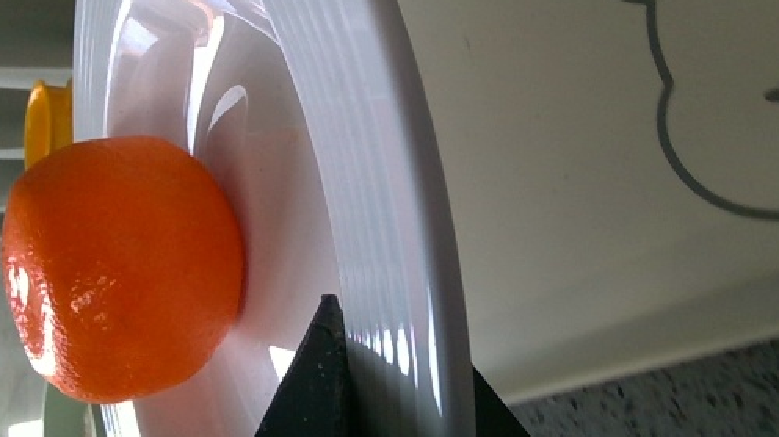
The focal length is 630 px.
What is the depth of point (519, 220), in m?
0.176
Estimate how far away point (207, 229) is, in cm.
15.7
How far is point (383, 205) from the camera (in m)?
0.066
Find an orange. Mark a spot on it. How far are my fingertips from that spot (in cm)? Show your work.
Where the fingertips would meet: at (373, 313), depth ~ 10.0 cm
Orange: at (124, 248), depth ~ 14.6 cm
Forward = object depth - fingertip depth = 14.6 - 10.0 = 4.6 cm
Right of the fingertips ~ -5.5 cm
Down from the fingertips ~ -0.5 cm
Distance = sqrt(forward**2 + right**2 + down**2) = sqrt(4.6**2 + (-5.5)**2 + (-0.5)**2) = 7.2 cm
